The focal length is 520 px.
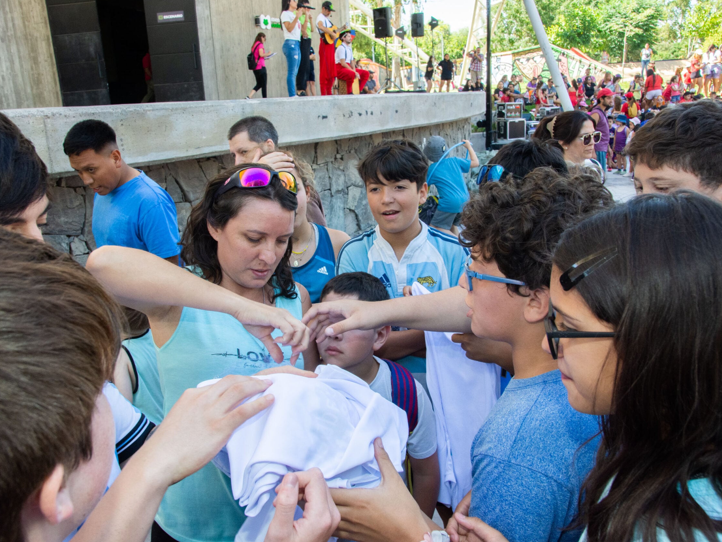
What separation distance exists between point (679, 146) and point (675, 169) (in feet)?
0.33

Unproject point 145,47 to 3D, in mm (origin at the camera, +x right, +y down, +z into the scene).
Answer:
(-6142, -6381, 14768)

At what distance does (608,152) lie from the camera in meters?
15.5

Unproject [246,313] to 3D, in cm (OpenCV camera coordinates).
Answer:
(-38, 14, 171)

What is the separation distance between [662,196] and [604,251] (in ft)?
0.57

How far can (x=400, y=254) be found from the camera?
303 centimetres

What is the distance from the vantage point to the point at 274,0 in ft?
38.2

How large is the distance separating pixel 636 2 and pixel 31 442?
207 feet

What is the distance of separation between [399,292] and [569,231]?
1787 millimetres

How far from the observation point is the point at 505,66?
37825 millimetres

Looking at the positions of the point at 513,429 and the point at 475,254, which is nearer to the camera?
the point at 513,429

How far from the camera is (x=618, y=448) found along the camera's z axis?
1.11 metres

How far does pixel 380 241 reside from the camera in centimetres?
307

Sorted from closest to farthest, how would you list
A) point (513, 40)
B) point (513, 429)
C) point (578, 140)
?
point (513, 429)
point (578, 140)
point (513, 40)

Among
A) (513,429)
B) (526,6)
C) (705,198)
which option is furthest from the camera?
(526,6)

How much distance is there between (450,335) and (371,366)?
0.36 m

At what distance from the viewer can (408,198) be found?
3090mm

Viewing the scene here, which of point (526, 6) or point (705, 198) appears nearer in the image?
point (705, 198)

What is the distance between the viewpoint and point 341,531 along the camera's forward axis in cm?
140

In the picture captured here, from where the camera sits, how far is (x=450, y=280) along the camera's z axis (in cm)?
296

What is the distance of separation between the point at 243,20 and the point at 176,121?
6.85 m

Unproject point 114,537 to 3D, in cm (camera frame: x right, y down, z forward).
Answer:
(-45, 49, 95)

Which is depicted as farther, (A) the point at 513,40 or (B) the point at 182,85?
(A) the point at 513,40
